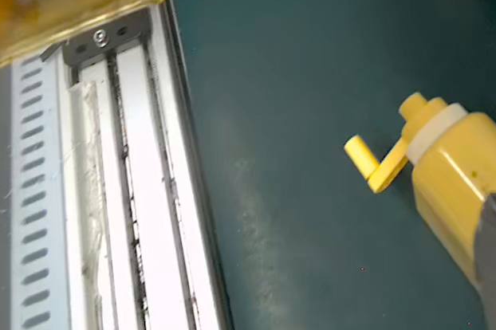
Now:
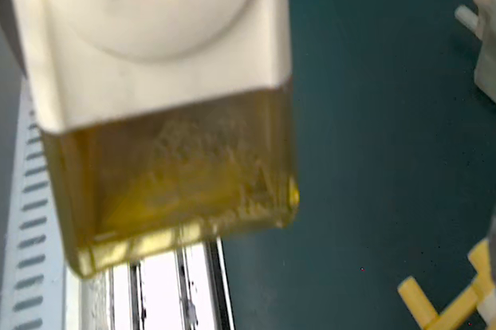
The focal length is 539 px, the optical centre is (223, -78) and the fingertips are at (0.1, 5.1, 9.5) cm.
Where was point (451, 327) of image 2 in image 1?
[389, 174]
